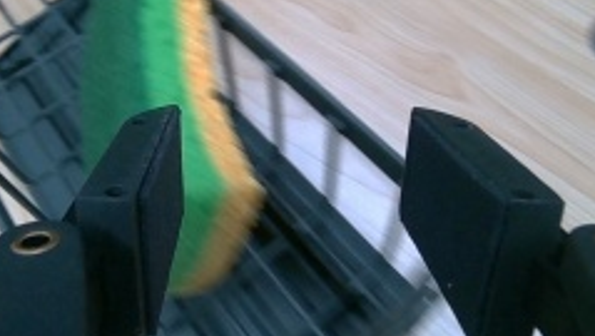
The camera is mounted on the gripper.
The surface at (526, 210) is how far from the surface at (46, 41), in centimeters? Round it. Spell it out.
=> twenty-five centimetres
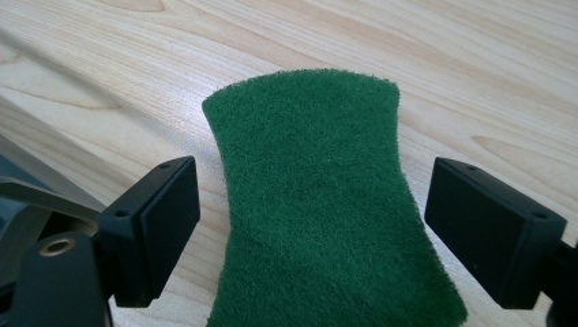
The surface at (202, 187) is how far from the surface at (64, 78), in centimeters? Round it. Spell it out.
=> nine centimetres
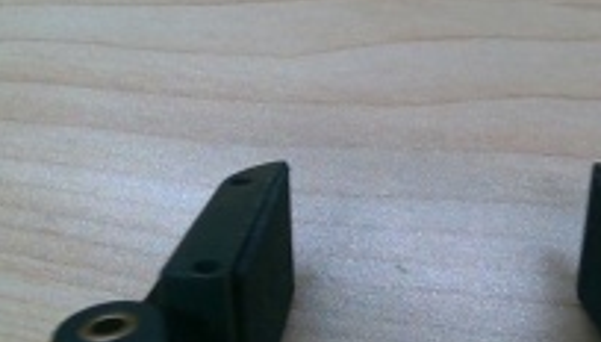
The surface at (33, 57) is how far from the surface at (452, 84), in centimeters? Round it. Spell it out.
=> nine centimetres
